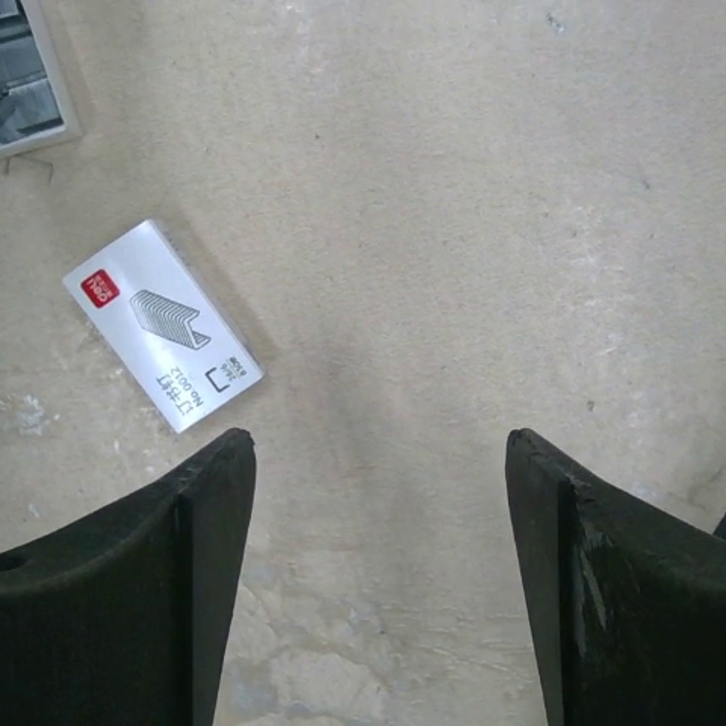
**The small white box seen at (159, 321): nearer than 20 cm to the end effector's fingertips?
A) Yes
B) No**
A)

